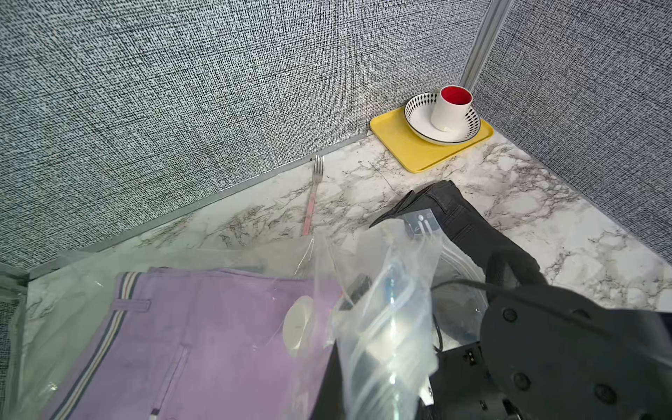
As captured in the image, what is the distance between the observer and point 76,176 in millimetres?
401

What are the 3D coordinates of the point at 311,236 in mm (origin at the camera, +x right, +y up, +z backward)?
(-64, -44, -477)

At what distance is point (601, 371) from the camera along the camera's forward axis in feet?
0.30

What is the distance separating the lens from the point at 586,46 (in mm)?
504

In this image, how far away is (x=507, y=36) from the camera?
2.036 ft

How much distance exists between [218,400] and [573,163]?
0.86 metres

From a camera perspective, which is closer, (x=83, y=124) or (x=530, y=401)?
(x=530, y=401)

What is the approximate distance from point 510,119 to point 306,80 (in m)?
0.60

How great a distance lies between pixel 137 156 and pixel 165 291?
0.28 meters

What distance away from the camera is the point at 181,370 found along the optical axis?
25.6cm

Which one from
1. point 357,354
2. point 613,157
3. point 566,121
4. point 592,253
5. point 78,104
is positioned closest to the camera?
point 357,354

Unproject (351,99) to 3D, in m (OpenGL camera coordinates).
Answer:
(0.023, 0.270, -0.591)

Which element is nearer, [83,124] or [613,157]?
[83,124]

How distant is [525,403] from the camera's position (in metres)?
0.10

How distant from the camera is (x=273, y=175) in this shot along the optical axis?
56.2 centimetres

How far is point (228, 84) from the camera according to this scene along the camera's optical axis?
0.43m

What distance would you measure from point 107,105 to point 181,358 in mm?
375

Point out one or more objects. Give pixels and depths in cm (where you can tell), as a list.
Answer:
- fork (315, 181): 55.5 cm
- lilac trousers (174, 345): 26.6 cm
- bag (381, 327)
